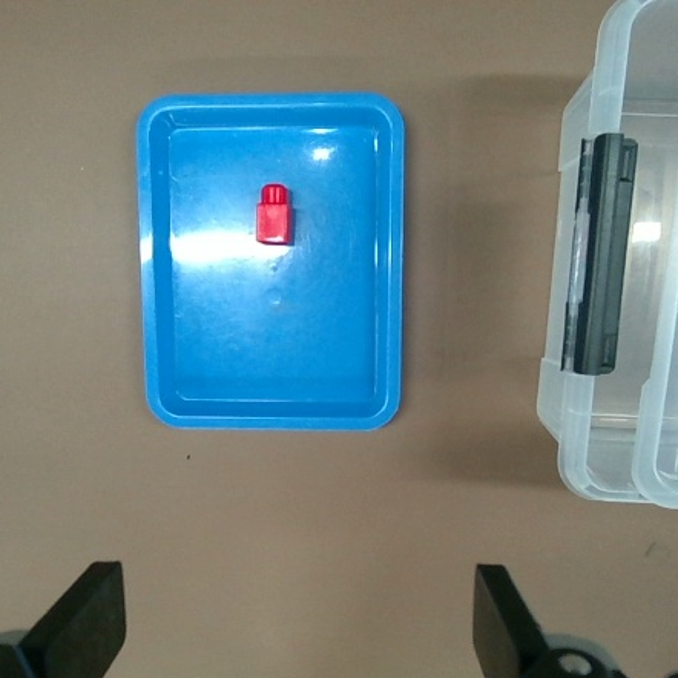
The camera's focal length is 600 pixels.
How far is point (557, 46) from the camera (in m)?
0.583
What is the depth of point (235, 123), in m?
0.601
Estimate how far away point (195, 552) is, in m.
0.676
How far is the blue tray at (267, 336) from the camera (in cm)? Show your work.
Physical span ≈ 33.1 cm
Opposite edges: (271, 95), (271, 427)
Apparent span = 427 - 95 = 332 px
Depth = focal length · physical span / apparent span = 600 · 33.1 / 332 = 59.8 cm
